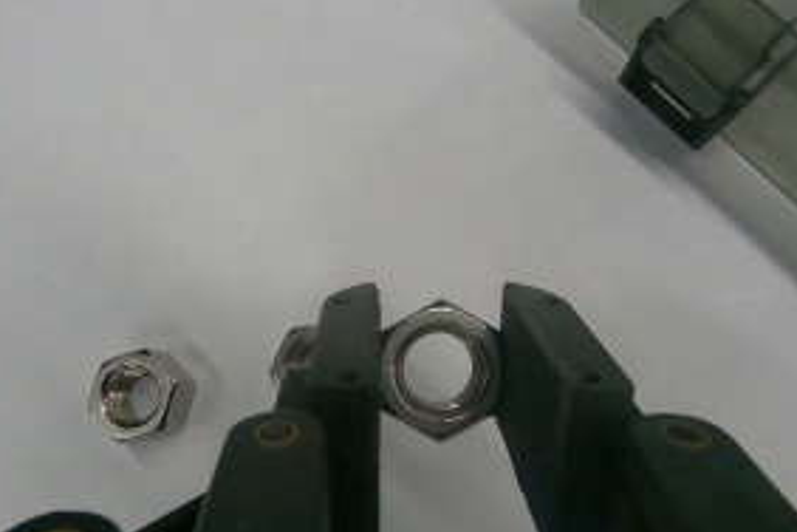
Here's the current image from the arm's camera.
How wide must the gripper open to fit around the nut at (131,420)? 2.5 cm
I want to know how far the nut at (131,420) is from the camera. 15.1 cm
